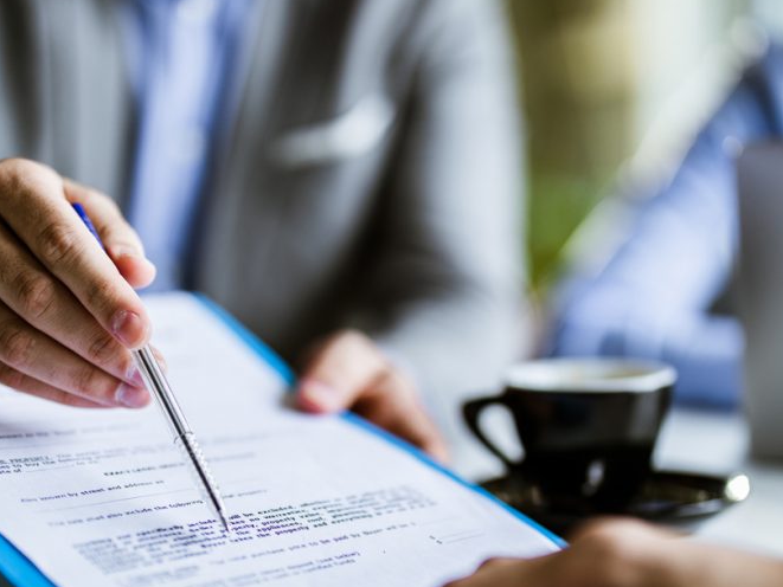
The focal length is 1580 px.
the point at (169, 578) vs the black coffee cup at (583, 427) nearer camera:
the point at (169, 578)
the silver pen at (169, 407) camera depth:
25.8 inches
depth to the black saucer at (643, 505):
29.4 inches
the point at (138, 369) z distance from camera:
26.8 inches
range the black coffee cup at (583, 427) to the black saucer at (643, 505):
2.1 inches
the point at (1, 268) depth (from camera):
26.7 inches
